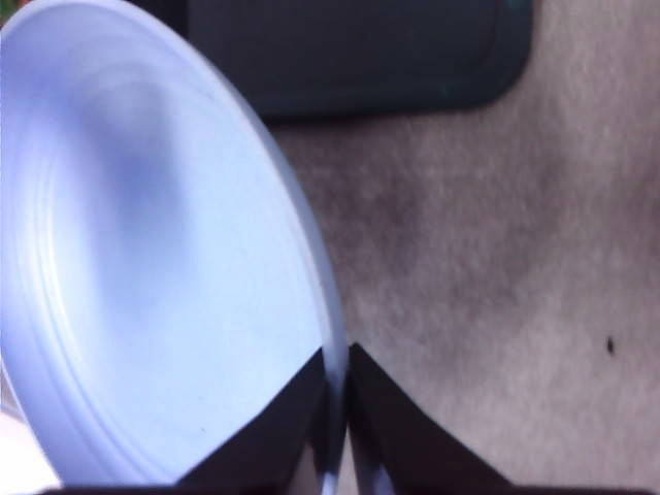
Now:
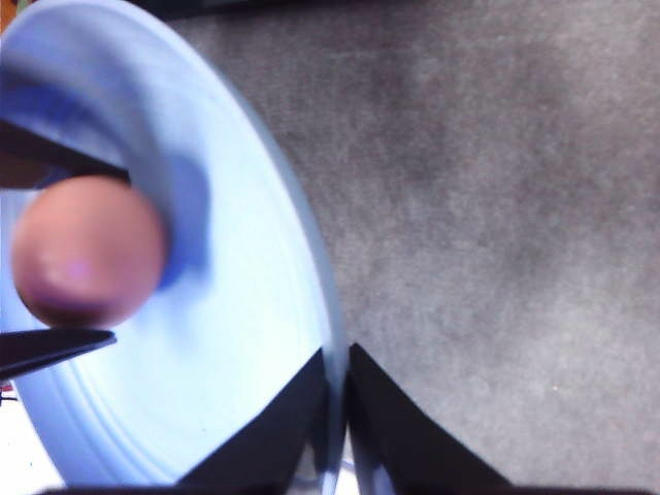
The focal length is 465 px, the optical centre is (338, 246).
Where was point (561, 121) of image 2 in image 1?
[482, 240]
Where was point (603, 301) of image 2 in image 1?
[525, 399]
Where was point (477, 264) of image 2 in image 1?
[418, 361]
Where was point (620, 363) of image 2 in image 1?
[542, 456]
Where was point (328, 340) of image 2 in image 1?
moved
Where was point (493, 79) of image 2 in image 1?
[427, 202]
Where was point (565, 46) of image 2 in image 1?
[483, 180]
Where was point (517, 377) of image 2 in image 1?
hidden
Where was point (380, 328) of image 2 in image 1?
hidden
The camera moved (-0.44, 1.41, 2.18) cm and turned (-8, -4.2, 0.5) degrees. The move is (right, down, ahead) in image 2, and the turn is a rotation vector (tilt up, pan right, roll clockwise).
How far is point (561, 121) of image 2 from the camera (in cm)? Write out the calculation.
In image 1: (482, 240)
Lens distortion: small
With the camera's turn undone = (482, 240) rotated by (8, 4.2, -0.5) degrees = (522, 172)
Disparity in y = 172 − 121 = 51 px
Pixels from centre = 172 − 246 = -74 px
Depth = (focal length × move down − pixels from centre × move ahead) / disparity = (465 × 1.41 − (-74) × 2.18) / 51 = (655.65 − (-161.32)) / 51 = 816.97 / 51 = 16.0 cm
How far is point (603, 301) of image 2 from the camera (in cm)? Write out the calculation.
In image 1: (525, 399)
Lens distortion: small
With the camera's turn undone = (525, 399) rotated by (8, 4.2, -0.5) degrees = (559, 332)
Disparity in x = 559 − 603 = -44 px
Pixels from centre = 559 − 338 = 221 px
Depth = (focal length × move right − pixels from centre × move ahead) / disparity = (465 × (-0.44) − 221 × 2.18) / (-44) = (-204.6 − 481.78) / (-44) = -686.38 / (-44) = 15.6 cm
